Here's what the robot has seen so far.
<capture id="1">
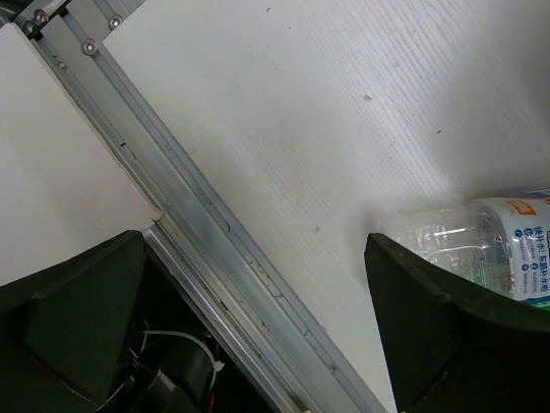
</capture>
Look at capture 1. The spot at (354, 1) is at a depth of 27.2 cm.
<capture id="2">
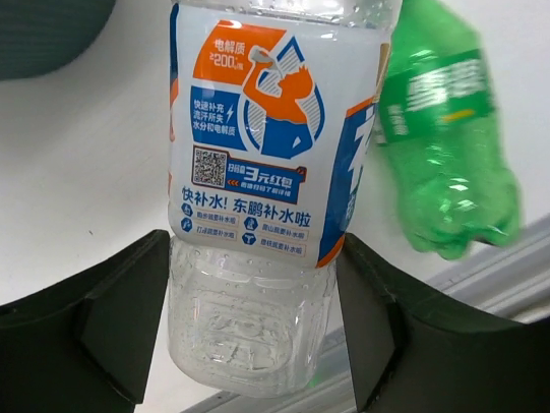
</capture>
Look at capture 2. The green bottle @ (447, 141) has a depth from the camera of 19.1 cm.
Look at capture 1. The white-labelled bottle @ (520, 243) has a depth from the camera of 23.8 cm.
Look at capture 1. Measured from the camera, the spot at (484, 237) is 24.4 cm away.
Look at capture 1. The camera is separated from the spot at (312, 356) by 34.3 cm.
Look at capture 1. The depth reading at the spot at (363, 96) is 28.6 cm.
